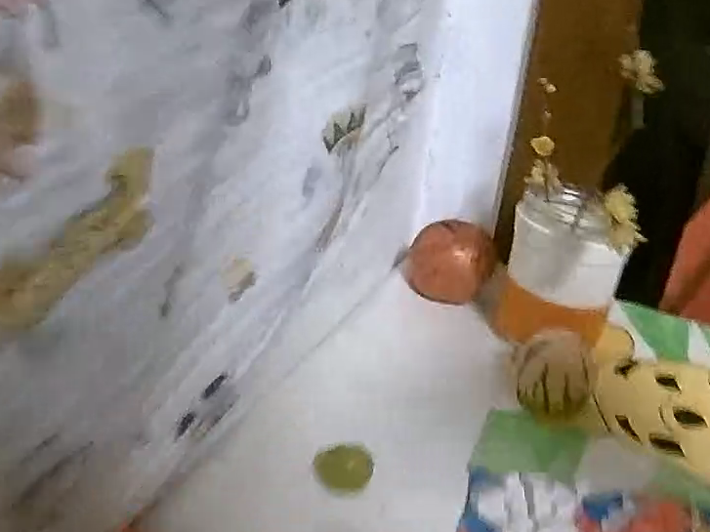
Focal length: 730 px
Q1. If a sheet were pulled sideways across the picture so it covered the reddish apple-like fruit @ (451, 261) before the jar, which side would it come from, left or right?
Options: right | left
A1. left

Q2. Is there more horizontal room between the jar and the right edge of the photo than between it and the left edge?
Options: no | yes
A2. no

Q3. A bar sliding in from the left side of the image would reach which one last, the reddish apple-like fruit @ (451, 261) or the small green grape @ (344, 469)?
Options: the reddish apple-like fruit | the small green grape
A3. the reddish apple-like fruit

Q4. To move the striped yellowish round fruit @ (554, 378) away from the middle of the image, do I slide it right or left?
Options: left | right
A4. right

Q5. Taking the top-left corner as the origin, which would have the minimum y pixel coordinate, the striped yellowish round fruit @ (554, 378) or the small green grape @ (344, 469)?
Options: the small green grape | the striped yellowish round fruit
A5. the striped yellowish round fruit

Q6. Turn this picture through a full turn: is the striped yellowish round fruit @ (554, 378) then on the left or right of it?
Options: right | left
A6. right

